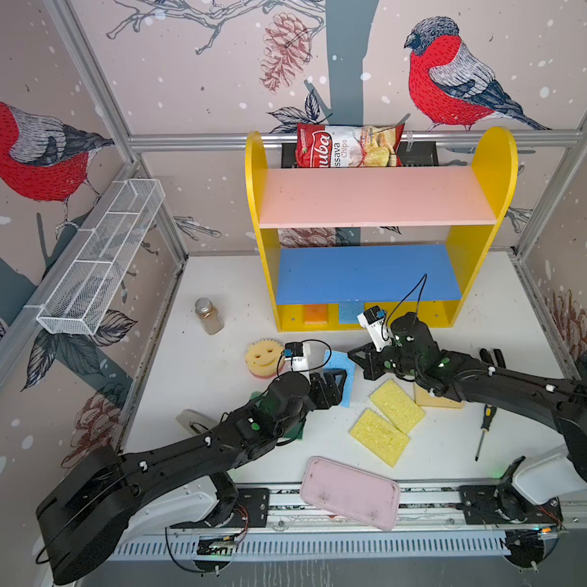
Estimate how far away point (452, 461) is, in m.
0.81
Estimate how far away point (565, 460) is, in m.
0.50
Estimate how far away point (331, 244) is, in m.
1.26
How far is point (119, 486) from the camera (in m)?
0.45
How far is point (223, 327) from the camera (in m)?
1.05
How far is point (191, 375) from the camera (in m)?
0.95
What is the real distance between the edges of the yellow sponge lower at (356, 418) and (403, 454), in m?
0.13
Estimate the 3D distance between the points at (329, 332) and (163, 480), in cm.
62.1
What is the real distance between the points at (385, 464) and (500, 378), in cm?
39.0
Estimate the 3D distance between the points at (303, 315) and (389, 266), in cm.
29.0
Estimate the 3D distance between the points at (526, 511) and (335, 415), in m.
0.42
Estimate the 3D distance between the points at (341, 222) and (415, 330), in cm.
26.0
